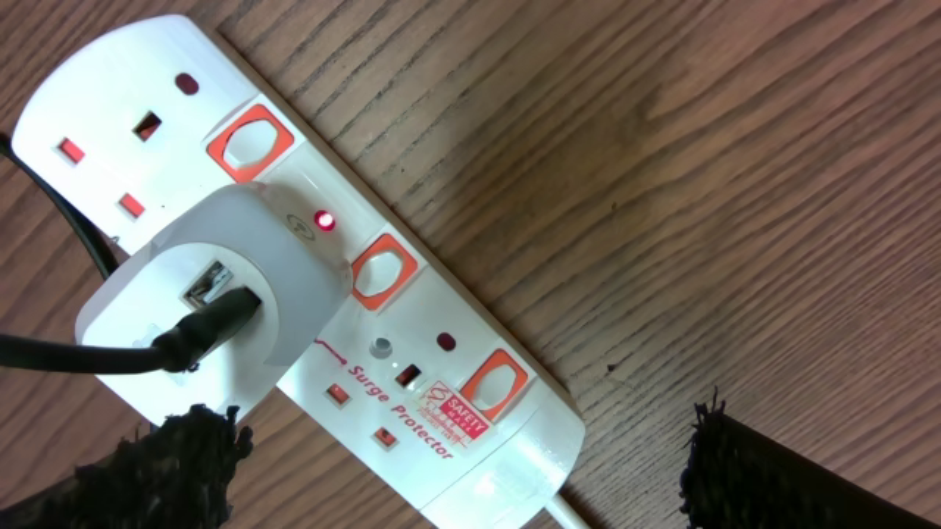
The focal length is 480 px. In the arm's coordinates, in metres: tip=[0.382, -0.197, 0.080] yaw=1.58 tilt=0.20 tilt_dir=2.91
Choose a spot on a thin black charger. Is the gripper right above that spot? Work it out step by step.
Thin black charger: pixel (103, 353)
Where the gripper would land: (457, 321)
Offset right in the image ≈ -0.062 m
Offset up in the image ≈ 0.022 m (as if seen from straight overhead; perspective puts the point's pixel below the landing spot)
Image right, in the arm's axes = (cos(yaw), sin(yaw)) = (cos(1.58), sin(1.58)) = (-0.009, 1.000)
Image up, in the arm's axes = (-sin(yaw), cos(yaw)) = (-1.000, -0.009)
Move = offset right · image right + offset up · image up = -0.062 · (-0.009, 1.000) + 0.022 · (-1.000, -0.009) = (-0.021, -0.062) m
Goal = tip + move = (0.382, -0.197) + (-0.021, -0.062) = (0.361, -0.259) m
Length of the move = √((-0.021)² + (-0.062)²) = 0.065 m
Lined up (within 0.02 m)? 0.065 ≥ 0.02, so no
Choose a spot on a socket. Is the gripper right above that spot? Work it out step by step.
Socket: pixel (443, 353)
Where the gripper would land: (457, 321)
Offset right in the image ≈ -0.005 m
Offset up in the image ≈ -0.011 m
Image right, in the arm's axes = (cos(yaw), sin(yaw)) = (cos(1.58), sin(1.58)) = (-0.009, 1.000)
Image up, in the arm's axes = (-sin(yaw), cos(yaw)) = (-1.000, -0.009)
Move = offset right · image right + offset up · image up = -0.005 · (-0.009, 1.000) + (-0.011) · (-1.000, -0.009) = (0.011, -0.005) m
Goal = tip + move = (0.382, -0.197) + (0.011, -0.005) = (0.393, -0.202) m
Length of the move = √(0.011² + (-0.005)²) = 0.012 m
Lined up (within 0.02 m)? 0.012 < 0.02, so yes
